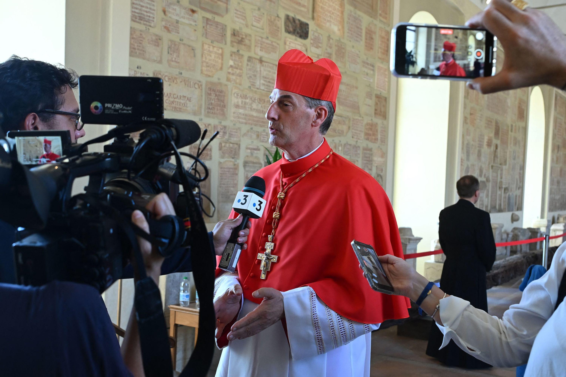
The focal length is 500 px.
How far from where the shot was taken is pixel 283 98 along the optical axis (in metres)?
2.29

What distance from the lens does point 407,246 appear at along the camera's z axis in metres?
6.89

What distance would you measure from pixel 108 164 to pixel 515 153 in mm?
12985

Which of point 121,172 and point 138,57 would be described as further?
point 138,57

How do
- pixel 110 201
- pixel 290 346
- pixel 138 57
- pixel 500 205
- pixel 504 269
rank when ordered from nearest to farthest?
pixel 110 201 → pixel 290 346 → pixel 138 57 → pixel 504 269 → pixel 500 205

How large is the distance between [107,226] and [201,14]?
3.79m

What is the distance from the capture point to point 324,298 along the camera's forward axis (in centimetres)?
191

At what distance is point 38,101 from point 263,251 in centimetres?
107

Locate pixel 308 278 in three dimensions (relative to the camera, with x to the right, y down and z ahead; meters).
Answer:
(0.10, 0.37, 2.03)

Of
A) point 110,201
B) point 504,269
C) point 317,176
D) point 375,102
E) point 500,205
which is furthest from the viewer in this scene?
point 500,205

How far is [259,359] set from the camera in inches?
77.1

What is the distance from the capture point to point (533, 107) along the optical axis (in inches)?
578

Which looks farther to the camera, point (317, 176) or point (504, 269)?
point (504, 269)

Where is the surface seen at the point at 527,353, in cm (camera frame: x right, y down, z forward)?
(70, 47, 143)

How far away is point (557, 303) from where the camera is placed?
133 centimetres

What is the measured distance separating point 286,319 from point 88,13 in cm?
274

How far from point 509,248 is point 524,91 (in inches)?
178

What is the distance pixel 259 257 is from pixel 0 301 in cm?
133

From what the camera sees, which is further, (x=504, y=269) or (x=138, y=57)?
(x=504, y=269)

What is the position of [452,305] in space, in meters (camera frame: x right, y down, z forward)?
(0.51, 0.35, 1.50)

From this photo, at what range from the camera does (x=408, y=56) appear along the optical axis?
3.46ft

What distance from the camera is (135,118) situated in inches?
42.4

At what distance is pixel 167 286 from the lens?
3996mm
